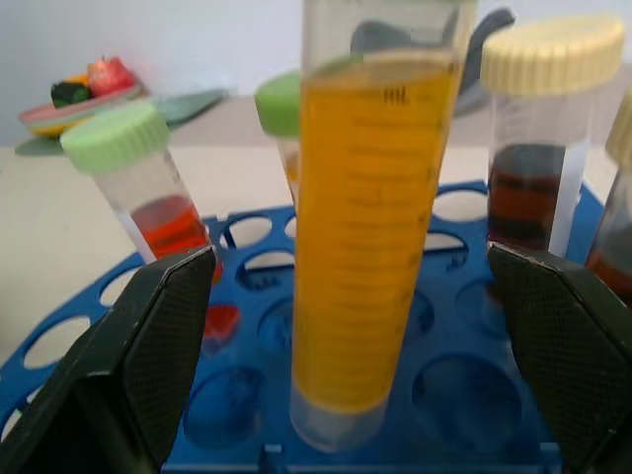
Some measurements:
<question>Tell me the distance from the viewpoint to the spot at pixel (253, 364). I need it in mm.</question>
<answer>128 millimetres.</answer>
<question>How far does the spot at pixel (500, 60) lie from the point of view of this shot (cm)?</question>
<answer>11.7 centimetres.</answer>
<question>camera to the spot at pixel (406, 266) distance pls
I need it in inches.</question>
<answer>3.3 inches.</answer>
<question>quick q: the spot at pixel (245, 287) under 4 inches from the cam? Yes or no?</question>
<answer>No.</answer>
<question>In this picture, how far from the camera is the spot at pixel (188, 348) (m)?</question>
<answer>0.077 metres.</answer>
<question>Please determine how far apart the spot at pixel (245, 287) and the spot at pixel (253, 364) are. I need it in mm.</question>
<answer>44 millimetres.</answer>
